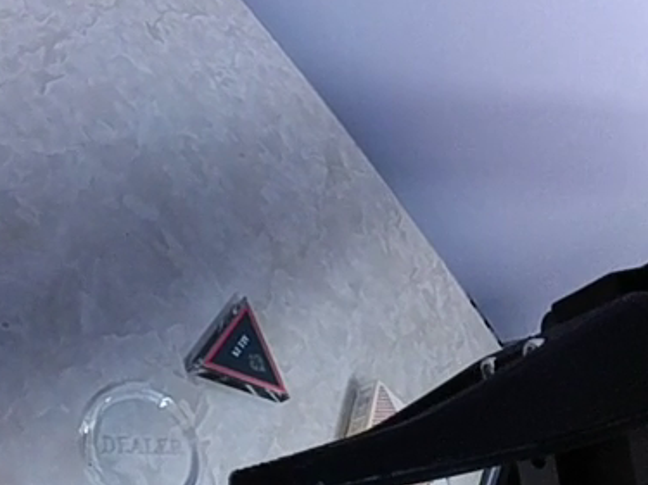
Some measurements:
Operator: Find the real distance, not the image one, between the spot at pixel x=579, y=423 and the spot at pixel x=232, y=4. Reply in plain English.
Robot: distance from the spot at pixel x=579, y=423 to the spot at pixel x=232, y=4 is roughly 596 millimeters
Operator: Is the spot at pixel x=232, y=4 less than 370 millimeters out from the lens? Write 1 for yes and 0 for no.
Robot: 0
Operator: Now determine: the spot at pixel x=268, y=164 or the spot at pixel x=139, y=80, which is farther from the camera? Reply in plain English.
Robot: Seen from the camera, of the spot at pixel x=268, y=164 and the spot at pixel x=139, y=80 the further one is the spot at pixel x=268, y=164.
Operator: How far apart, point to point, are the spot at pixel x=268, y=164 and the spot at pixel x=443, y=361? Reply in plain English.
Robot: Straight-line distance, the spot at pixel x=268, y=164 to the spot at pixel x=443, y=361: 233 millimeters.
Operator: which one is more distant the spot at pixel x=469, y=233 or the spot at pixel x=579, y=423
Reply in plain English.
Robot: From the camera's viewpoint, the farther of the spot at pixel x=469, y=233 and the spot at pixel x=579, y=423 is the spot at pixel x=469, y=233.
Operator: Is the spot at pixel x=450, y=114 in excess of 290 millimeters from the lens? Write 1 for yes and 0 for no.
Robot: 1
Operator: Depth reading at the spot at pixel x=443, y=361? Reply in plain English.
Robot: The depth of the spot at pixel x=443, y=361 is 538 millimeters.
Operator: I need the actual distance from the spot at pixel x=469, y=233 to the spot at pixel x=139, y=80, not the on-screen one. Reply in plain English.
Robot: Measured in 3D, the distance from the spot at pixel x=469, y=233 to the spot at pixel x=139, y=80 is 416 millimeters.
